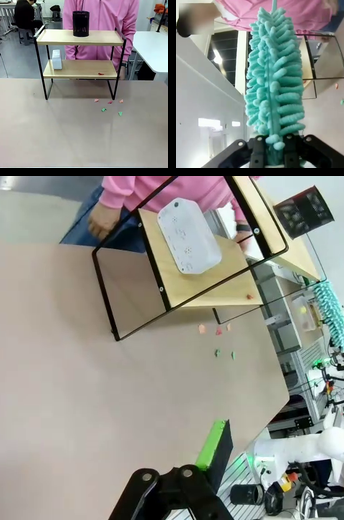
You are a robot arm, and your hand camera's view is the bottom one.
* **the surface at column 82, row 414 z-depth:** 46.8 centimeters
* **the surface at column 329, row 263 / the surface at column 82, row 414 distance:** 256.1 centimeters
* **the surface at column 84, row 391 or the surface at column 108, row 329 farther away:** the surface at column 108, row 329
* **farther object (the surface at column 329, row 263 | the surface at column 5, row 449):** the surface at column 329, row 263
